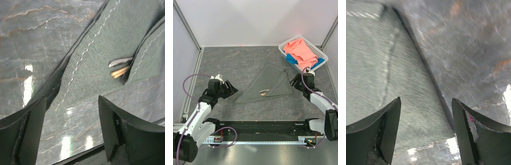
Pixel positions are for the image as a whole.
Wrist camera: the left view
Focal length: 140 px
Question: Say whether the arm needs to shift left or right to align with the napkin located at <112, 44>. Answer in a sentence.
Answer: The napkin located at <112, 44> is positioned to the gripper's right.

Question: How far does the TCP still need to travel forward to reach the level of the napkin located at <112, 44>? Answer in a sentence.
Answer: The fingertips would draw even with the napkin located at <112, 44> after a forward move of 188 mm.

